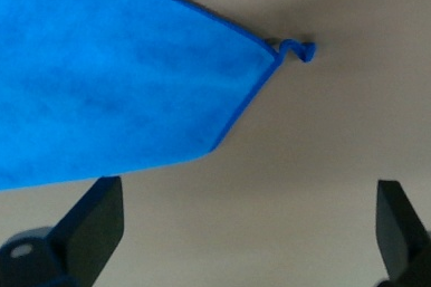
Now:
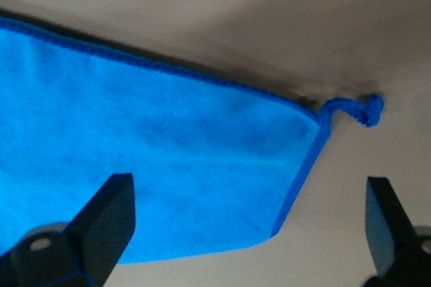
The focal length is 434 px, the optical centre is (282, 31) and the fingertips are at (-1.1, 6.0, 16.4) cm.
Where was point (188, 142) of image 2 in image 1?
[170, 64]
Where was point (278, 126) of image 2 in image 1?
[244, 58]
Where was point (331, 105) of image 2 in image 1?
[284, 44]
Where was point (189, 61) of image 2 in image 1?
[196, 2]
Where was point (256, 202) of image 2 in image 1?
[205, 121]
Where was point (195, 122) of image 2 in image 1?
[183, 48]
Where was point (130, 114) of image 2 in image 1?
[133, 36]
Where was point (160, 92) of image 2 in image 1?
[166, 21]
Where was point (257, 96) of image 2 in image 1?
[237, 33]
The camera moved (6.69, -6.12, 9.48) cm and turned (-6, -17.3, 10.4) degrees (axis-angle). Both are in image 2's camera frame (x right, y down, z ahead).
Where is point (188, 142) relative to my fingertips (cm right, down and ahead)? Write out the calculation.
Same point in image 1: (170, 64)
Lens distortion: small
Corrected for the turn = (170, 64) rotated by (6, 17.3, -10.4) degrees = (306, 25)
Shift in x = 306 − 188 = 118 px
Pixels from centre = 306 − 282 = 24 px
Depth = (focal length × move right − pixels from centre × move ahead) ÷ shift = (434 × 6.69 − 24 × 9.48) ÷ 118 = (2903.46 − 227.52) ÷ 118 = 2675.94 ÷ 118 = 22.7 cm
Right of the camera = (x − centre x) × depth ÷ focal length = (188 − 282) × 22.7 ÷ 434 = -4.9 cm
Down from the camera = (y − centre y) × depth ÷ focal length = (142 − 31) × 22.7 ÷ 434 = 5.8 cm
Offset = (right, down, depth) − fingertips = (-4.9, 5.8, 22.7) − (-1.1, 6.0, 16.4) = (-3.8, -0.2, 6.3) cm
If I closed now, would that point be between the fingertips? no
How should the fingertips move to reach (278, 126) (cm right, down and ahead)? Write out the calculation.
Same point in image 1: (244, 58)
Lens distortion: small
Corrected for the turn = (244, 58) rotated by (6, 17.3, -10.4) degrees = (377, 7)
Shift in y = 7 − 126 = -119 px
Pixels from centre = 7 − 31 = -24 px
Depth = (focal length × move down − pixels from centre × move ahead) ÷ shift = (434 × (-6.12) − (-24) × 9.48) ÷ (-119) = (-2656.08 − (-227.52)) ÷ (-119) = -2428.56 ÷ (-119) = 20.4 cm
Right of the camera = (x − centre x) × depth ÷ focal length = (278 − 282) × 20.4 ÷ 434 = -0.2 cm
Down from the camera = (y − centre y) × depth ÷ focal length = (126 − 31) × 20.4 ÷ 434 = 4.5 cm
Offset = (right, down, depth) − fingertips = (-0.2, 4.5, 20.4) − (-1.1, 6.0, 16.4) = (0.9, -1.5, 4.0) cm
If I closed now, would that point be between the fingertips? no
